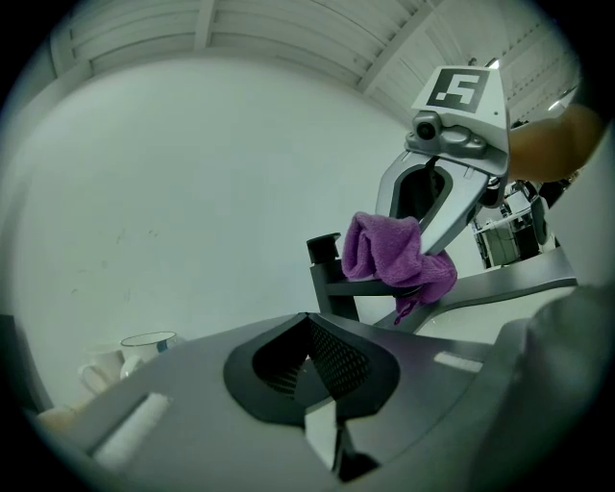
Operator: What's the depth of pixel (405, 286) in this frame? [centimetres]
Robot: The camera is 9.1 centimetres from pixel (405, 286).
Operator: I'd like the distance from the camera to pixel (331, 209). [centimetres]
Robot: The depth is 33.3 centimetres.
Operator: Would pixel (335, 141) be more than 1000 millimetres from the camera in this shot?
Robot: no
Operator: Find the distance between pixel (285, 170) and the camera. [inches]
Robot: That's 12.4 inches.
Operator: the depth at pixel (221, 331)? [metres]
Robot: 0.175 metres from the camera.
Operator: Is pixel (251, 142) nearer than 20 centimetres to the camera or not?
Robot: no
